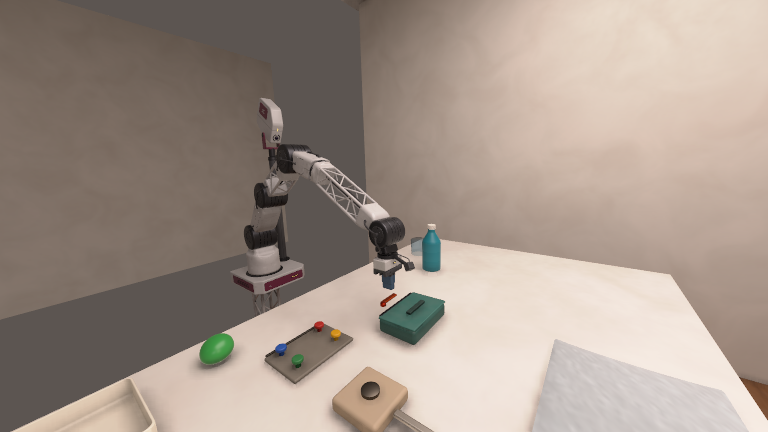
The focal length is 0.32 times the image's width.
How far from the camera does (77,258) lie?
289.5 cm

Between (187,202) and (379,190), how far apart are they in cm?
266.5

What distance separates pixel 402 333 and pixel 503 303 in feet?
1.535

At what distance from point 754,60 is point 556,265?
4.910ft

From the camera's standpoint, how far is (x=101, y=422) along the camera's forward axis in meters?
0.600

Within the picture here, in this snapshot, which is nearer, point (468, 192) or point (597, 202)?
point (597, 202)

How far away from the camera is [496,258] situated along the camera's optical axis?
1.554m

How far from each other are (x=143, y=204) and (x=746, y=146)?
524.3 centimetres

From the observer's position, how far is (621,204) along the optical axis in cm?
183.4

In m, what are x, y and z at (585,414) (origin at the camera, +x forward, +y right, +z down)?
(0.552, 0.412, 0.406)

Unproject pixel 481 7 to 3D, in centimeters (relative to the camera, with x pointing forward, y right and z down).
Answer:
(214.8, 77.6, -166.0)

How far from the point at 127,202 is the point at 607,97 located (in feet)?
15.561

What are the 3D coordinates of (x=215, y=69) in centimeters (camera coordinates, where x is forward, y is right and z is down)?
(376.6, -235.2, -204.5)

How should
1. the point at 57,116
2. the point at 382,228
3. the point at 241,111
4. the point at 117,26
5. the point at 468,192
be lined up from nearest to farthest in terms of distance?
1. the point at 382,228
2. the point at 468,192
3. the point at 57,116
4. the point at 117,26
5. the point at 241,111

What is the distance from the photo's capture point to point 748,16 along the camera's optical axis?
1407 mm

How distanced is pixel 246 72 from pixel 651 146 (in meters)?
4.798

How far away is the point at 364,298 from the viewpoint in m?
1.132

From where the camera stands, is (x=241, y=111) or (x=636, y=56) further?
(x=241, y=111)

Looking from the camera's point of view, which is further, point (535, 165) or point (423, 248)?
point (535, 165)

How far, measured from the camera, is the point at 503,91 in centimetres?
215.2

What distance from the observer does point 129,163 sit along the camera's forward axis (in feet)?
10.345

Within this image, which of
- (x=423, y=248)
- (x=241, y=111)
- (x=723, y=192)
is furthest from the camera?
(x=241, y=111)

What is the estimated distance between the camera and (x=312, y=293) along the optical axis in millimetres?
1190
